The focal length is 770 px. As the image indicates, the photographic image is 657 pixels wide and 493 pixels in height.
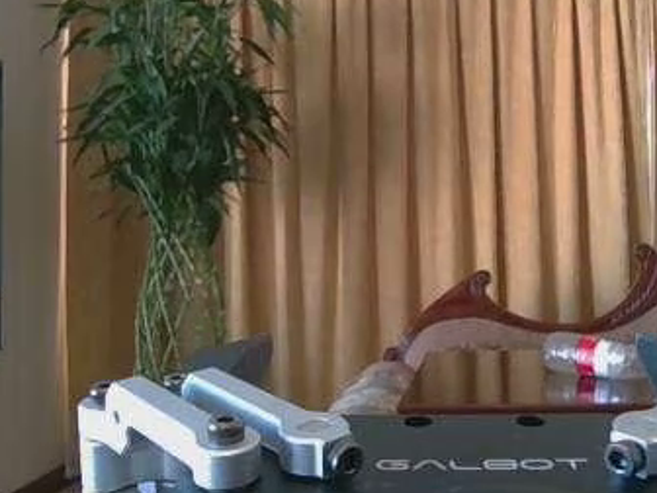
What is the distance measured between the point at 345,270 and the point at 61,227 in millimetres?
1245

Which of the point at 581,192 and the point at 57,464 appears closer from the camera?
the point at 581,192

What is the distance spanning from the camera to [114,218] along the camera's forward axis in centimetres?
346.7

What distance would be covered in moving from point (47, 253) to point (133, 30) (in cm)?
120.1

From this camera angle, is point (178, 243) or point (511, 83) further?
point (511, 83)

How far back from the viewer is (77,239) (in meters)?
3.474

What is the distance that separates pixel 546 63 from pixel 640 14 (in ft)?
1.443

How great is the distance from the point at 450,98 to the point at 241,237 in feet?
3.500

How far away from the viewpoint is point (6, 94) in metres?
3.096

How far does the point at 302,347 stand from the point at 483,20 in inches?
61.96

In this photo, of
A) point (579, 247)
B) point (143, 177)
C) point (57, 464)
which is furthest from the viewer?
point (57, 464)

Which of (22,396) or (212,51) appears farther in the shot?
(22,396)

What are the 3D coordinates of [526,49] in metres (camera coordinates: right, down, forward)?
(0.829, -0.821, 3.099)

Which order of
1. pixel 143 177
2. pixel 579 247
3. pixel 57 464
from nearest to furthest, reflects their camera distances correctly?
pixel 143 177 < pixel 579 247 < pixel 57 464

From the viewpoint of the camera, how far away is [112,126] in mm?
2626

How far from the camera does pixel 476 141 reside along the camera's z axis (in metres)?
3.152

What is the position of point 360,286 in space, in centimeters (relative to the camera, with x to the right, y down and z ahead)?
(14.2, 16.4, 328.1)

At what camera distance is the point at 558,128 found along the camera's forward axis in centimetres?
307.3

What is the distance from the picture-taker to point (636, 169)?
3.029 meters

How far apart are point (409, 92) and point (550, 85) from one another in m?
0.592

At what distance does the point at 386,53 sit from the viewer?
3.223 m

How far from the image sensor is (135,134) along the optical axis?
2.582 metres

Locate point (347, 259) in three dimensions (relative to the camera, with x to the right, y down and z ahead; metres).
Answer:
(0.085, 0.049, 3.285)
